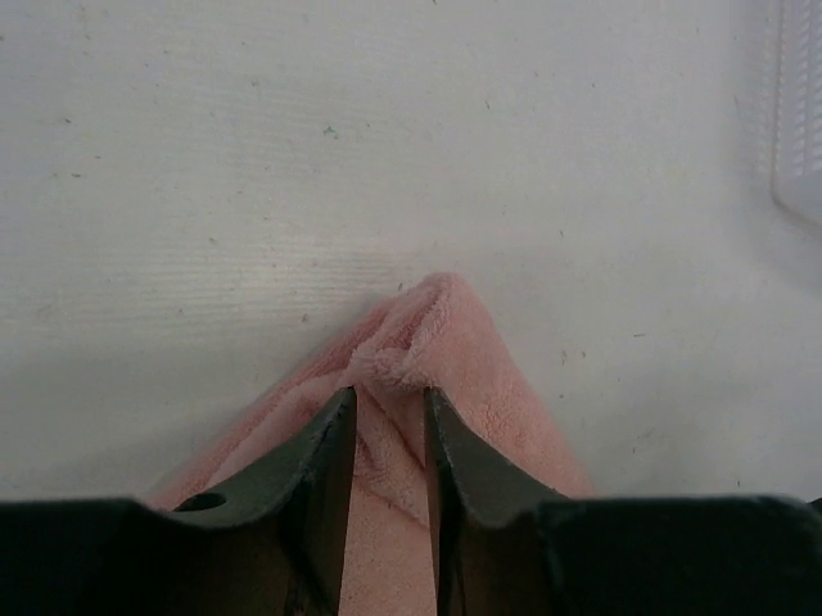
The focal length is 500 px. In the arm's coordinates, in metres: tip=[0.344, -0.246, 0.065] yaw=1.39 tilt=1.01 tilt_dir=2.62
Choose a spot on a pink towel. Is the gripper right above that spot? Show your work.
Pink towel: pixel (432, 334)
Spot straight below the gripper: (328, 384)
Error right in the image ~ 0.025 m
Error up in the image ~ 0.020 m
Image right, in the arm's axes = (cos(yaw), sin(yaw)) = (cos(1.39), sin(1.39)) = (0.180, 0.984)
Image up, in the arm's axes = (-sin(yaw), cos(yaw)) = (-0.984, 0.180)
Move = error right * image right + error up * image up = 0.025 * (0.180, 0.984) + 0.020 * (-0.984, 0.180) = (-0.015, 0.028) m
New position = tip + move = (0.344, -0.246) + (-0.015, 0.028) = (0.329, -0.218) m
Length of the move = sqrt((-0.015)**2 + 0.028**2) = 0.032 m
Lined up (within 0.02 m)? 0.032 >= 0.02, so no
